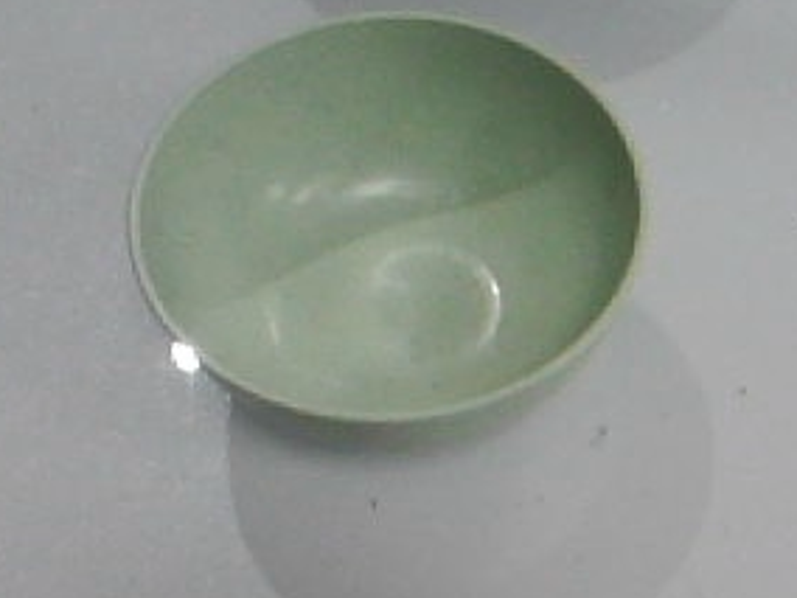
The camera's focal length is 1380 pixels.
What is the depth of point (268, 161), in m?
0.422
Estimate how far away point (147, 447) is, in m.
0.387
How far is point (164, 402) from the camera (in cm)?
39.5
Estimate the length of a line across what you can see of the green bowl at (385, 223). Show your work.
Real size ≈ 13.4 cm
Opposite edges: (133, 220), (641, 220)
Size in the image = 641 - 133 = 508 px
